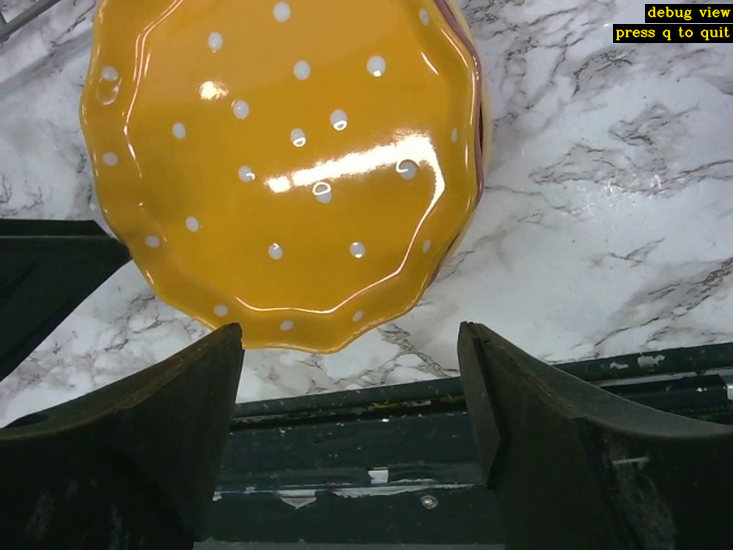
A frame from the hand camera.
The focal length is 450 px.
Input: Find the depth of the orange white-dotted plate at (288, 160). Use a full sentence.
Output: The orange white-dotted plate at (288, 160) lies at roughly 21.2 centimeters from the camera.
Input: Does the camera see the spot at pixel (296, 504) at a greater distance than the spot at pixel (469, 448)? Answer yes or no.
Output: Yes.
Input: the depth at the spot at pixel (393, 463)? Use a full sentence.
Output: The camera is separated from the spot at pixel (393, 463) by 33.7 centimeters.
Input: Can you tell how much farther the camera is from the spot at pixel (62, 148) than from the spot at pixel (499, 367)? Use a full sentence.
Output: Along the optical axis, the spot at pixel (62, 148) lies beyond the spot at pixel (499, 367) by 19.2 centimeters.
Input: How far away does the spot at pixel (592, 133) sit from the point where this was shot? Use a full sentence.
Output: In camera coordinates, the spot at pixel (592, 133) has a depth of 21.9 centimeters.
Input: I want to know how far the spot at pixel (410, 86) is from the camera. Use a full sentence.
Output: Along the camera's viewing axis, the spot at pixel (410, 86) is 18.5 centimeters out.
